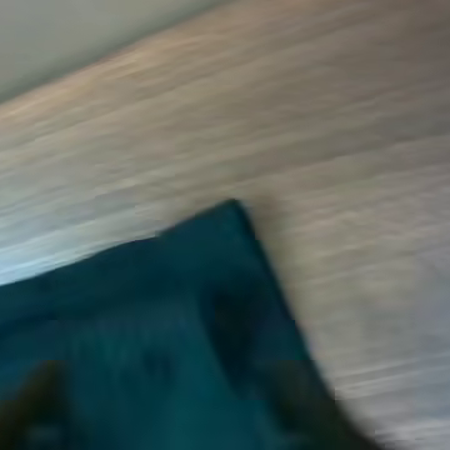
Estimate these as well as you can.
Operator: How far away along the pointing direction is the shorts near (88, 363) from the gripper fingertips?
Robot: 0.093 m.
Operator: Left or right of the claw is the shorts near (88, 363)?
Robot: Left.
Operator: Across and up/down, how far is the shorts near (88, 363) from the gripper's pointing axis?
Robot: Left by 0.045 m; down by 0.086 m.
